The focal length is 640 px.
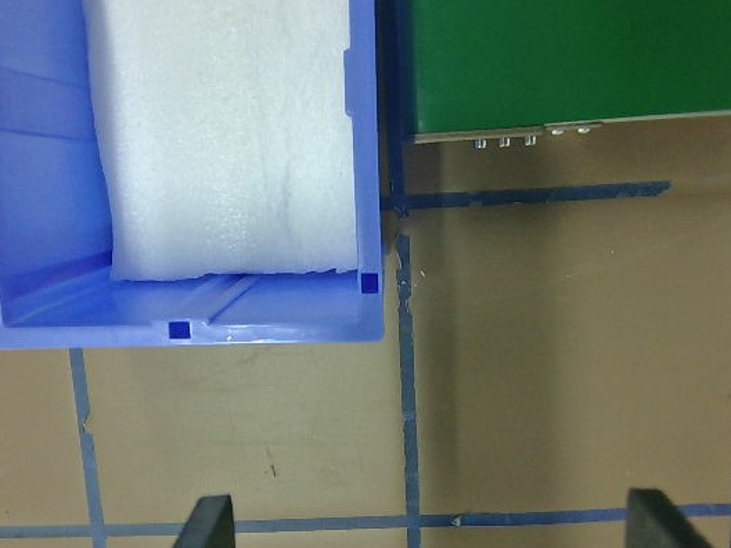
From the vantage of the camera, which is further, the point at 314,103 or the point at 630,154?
the point at 630,154

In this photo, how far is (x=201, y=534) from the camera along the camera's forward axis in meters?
0.126

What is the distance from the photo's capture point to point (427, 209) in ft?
1.450

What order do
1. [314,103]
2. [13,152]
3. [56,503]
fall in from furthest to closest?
[56,503] > [314,103] > [13,152]

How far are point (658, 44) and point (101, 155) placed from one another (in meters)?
0.337

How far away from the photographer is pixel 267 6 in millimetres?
395

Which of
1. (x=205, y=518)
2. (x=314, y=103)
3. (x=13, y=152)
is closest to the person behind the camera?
(x=205, y=518)

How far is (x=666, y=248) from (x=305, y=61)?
0.897ft

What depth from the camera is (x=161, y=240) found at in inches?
16.43

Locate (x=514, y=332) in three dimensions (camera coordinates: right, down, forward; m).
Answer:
(0.105, 0.042, 0.454)

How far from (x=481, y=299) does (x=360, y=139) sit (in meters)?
0.189

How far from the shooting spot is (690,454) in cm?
46.3

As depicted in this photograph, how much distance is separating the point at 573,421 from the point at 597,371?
0.040 m

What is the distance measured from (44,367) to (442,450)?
0.972 feet

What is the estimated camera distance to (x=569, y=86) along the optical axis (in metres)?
0.354

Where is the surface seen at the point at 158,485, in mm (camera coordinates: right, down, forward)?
(-155, 158, 482)

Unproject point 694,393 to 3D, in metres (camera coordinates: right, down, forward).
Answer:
(0.236, 0.086, 0.456)

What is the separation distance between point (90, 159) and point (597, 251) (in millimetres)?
341

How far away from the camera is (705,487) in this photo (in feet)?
1.531

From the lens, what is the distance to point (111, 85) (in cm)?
40.4

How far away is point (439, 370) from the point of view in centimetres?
46.0

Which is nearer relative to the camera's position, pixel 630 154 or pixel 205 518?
pixel 205 518

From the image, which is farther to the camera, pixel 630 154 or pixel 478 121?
pixel 630 154
